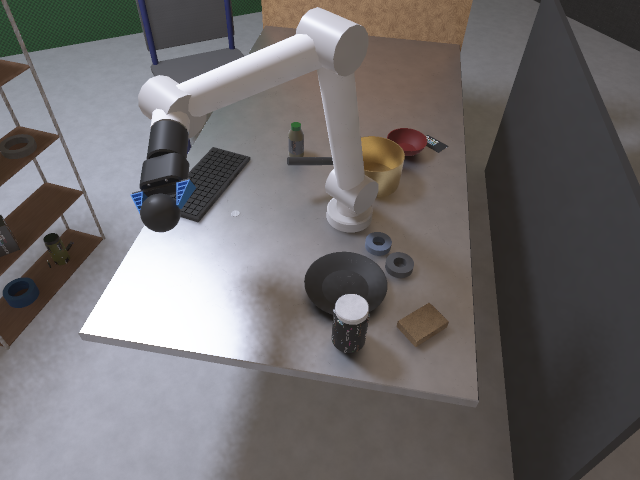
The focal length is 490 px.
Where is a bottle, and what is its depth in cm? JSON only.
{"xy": [296, 140], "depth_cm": 146.9}
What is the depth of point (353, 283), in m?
1.176
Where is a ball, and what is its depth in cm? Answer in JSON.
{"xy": [160, 213], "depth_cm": 81.5}
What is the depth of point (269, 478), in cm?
148.3
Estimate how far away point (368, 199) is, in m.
1.253
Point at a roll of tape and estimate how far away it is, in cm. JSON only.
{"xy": [399, 270], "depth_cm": 118.8}
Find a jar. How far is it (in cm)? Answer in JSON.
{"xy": [350, 323], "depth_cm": 96.8}
